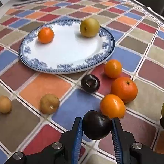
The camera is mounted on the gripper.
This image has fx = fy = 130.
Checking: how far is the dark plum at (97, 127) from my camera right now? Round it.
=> approximately 11cm
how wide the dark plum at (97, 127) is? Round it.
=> approximately 3cm
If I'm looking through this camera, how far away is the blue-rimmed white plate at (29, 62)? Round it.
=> approximately 22cm
